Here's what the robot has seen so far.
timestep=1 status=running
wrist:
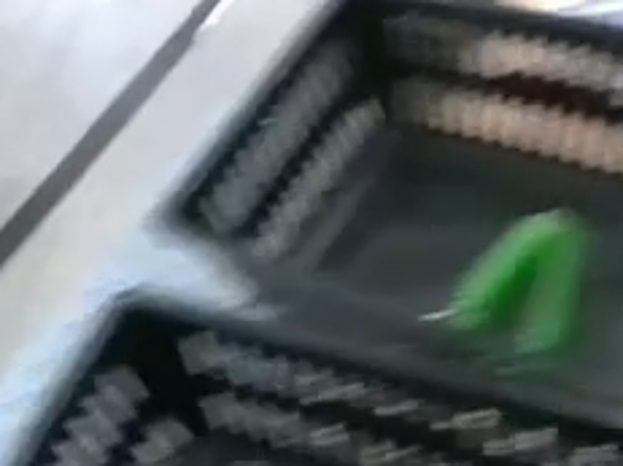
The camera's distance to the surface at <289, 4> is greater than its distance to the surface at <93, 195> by twenty-eight centimetres.
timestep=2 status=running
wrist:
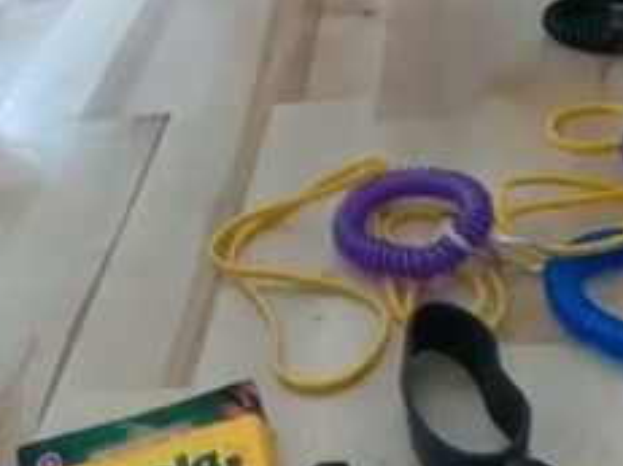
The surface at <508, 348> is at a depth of twenty-five centimetres.
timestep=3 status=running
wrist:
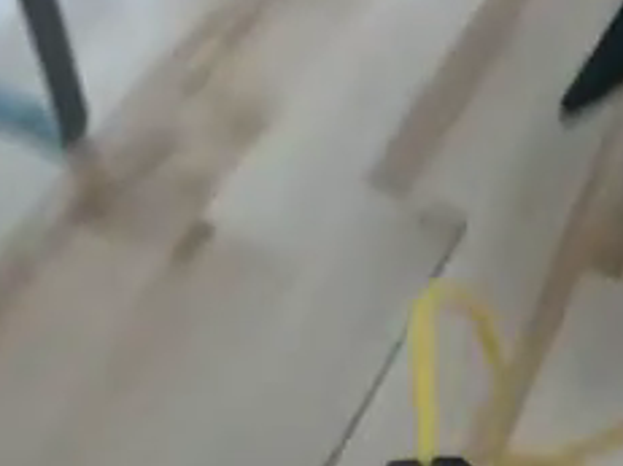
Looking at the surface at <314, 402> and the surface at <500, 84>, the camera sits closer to the surface at <314, 402>.
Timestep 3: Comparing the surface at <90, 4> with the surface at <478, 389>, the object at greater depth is the surface at <90, 4>.
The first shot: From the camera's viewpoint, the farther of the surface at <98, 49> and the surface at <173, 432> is the surface at <98, 49>.
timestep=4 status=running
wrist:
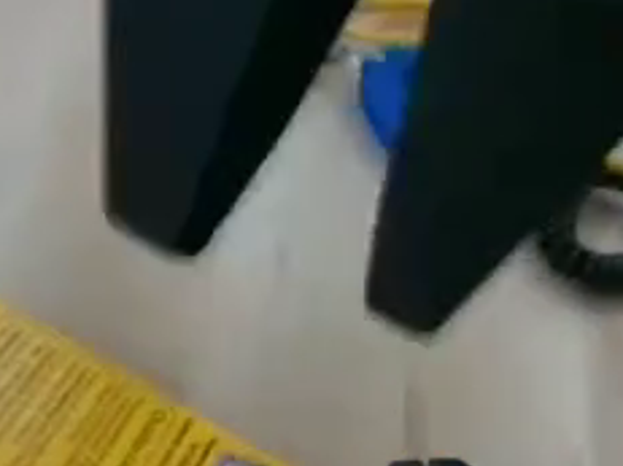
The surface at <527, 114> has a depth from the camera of twelve centimetres.
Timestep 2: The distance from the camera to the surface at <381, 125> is thirty-five centimetres.
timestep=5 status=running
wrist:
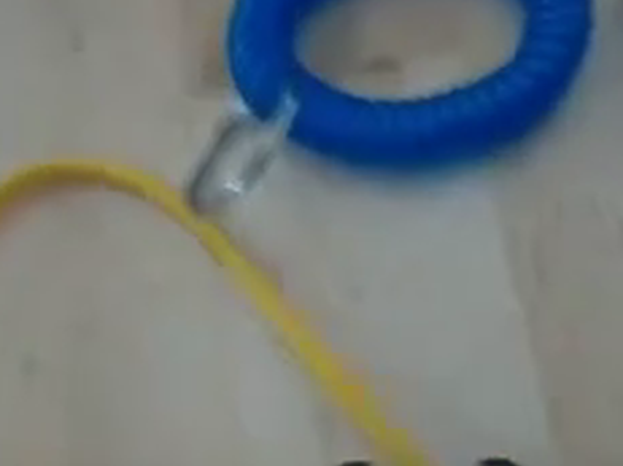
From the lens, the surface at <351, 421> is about twelve centimetres away.
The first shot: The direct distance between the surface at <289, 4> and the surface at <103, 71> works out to forty-six centimetres.
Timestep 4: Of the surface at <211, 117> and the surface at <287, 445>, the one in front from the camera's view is the surface at <211, 117>.
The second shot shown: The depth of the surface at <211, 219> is thirty-two centimetres.
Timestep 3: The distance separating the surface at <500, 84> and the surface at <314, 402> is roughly seventeen centimetres.
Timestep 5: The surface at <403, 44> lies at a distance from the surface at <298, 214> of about three centimetres.
